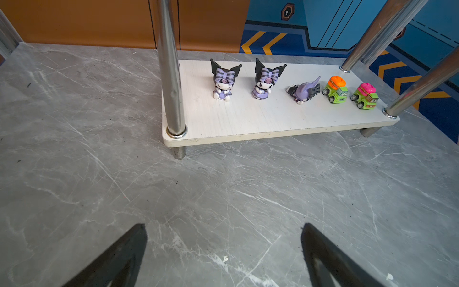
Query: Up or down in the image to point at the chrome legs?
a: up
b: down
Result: a
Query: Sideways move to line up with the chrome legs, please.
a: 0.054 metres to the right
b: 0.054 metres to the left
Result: b
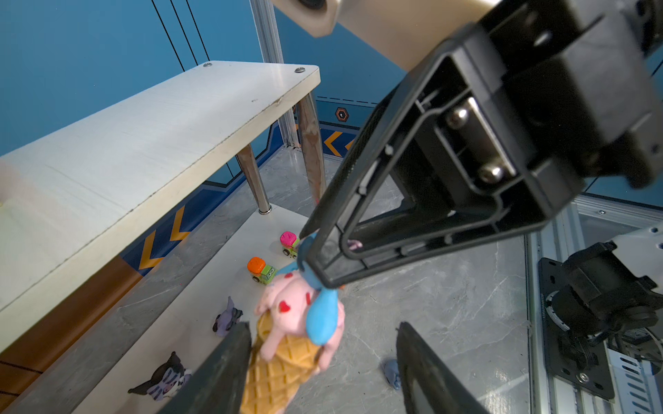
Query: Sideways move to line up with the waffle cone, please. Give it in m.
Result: 0.015 metres to the left.
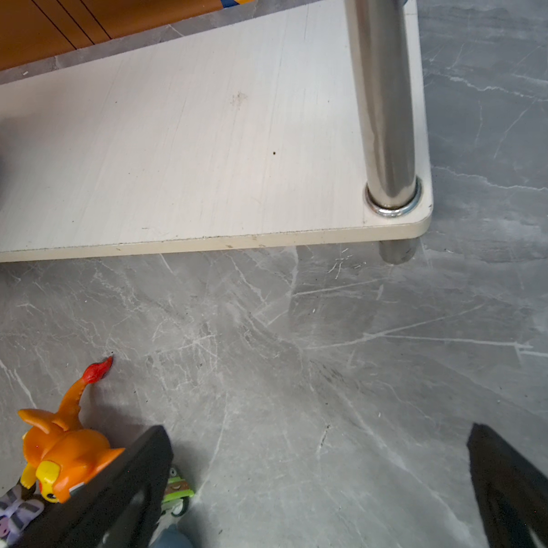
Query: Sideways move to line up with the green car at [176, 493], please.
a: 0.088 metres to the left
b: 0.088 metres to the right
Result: a
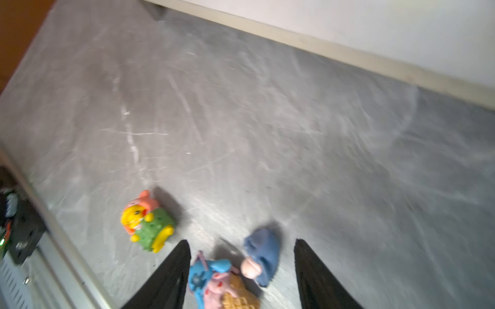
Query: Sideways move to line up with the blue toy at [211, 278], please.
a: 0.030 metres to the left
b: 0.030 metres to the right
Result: a
